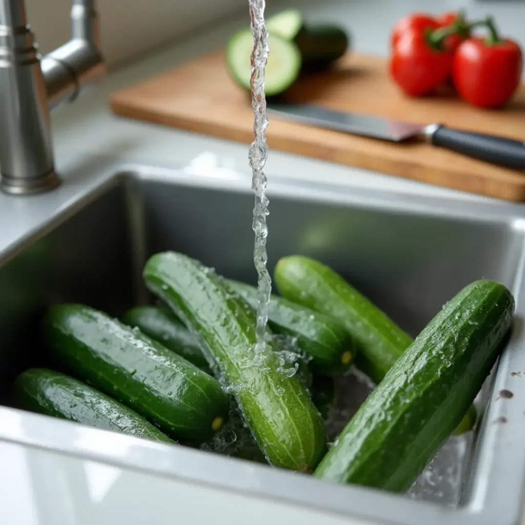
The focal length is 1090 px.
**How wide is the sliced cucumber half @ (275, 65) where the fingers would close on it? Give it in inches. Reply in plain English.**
It measures about 2.5 inches.

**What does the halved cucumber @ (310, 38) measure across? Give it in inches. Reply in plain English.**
Maybe 1.6 inches.

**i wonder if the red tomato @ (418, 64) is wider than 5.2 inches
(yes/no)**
No

